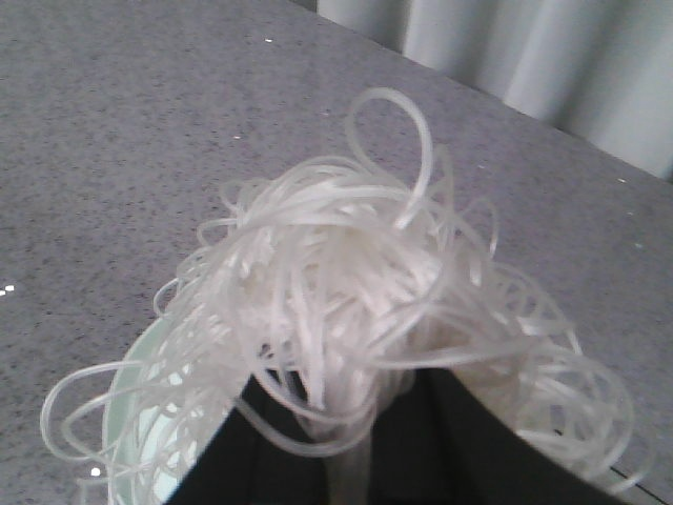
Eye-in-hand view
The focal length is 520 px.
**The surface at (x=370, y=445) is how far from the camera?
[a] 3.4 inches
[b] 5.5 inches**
a

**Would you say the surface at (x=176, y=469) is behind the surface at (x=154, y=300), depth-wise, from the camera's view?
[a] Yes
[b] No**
b

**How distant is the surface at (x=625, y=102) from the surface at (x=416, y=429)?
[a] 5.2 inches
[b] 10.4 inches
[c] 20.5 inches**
c

